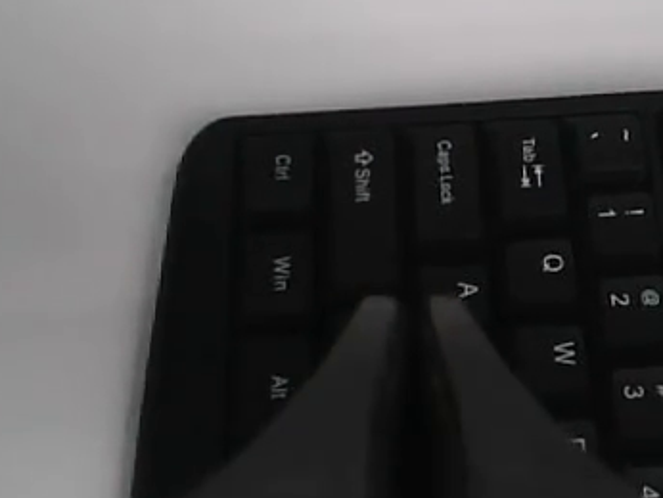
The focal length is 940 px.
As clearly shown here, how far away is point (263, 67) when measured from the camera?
24.4 cm

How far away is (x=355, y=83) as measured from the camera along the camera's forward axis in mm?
241

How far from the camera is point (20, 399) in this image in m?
0.223

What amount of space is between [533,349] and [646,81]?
8.5 cm

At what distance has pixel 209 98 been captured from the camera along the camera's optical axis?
0.243m

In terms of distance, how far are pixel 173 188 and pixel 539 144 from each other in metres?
0.090

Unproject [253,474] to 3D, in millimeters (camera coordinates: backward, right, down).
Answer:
(-76, -6, 17)

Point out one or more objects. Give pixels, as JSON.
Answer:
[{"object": "key", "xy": [462, 290]}]

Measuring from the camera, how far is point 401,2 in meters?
0.248

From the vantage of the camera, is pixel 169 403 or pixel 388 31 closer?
pixel 169 403

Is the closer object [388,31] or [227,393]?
[227,393]

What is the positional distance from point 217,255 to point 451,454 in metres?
0.138

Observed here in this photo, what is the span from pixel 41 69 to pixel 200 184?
62 mm

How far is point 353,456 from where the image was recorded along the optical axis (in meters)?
0.079

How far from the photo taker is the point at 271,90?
242 mm

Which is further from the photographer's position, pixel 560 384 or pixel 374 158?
pixel 374 158

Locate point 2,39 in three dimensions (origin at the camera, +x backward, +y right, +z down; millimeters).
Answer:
(-253, -86, -56)

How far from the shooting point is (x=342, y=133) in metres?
0.218
